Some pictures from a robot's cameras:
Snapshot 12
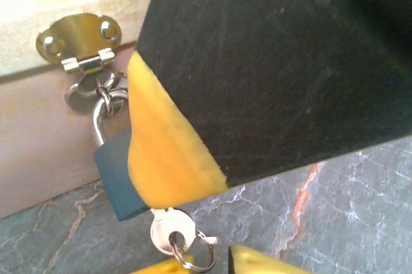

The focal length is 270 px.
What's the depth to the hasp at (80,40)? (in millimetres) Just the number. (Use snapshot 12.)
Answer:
76
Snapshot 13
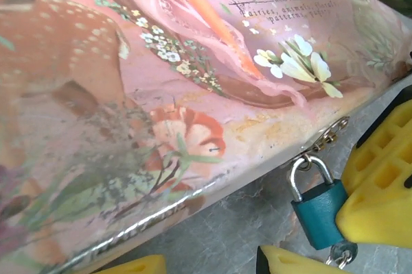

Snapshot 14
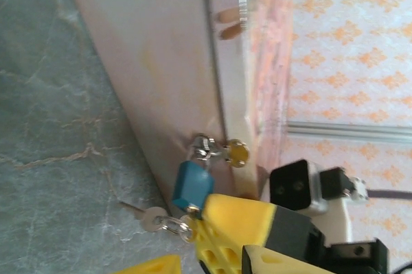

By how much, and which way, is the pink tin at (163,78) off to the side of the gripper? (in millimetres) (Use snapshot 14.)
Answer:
left by 26
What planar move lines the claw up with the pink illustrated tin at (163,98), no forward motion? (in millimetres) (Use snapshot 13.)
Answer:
left by 13 / up by 56
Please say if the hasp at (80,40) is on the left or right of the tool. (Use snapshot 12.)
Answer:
left
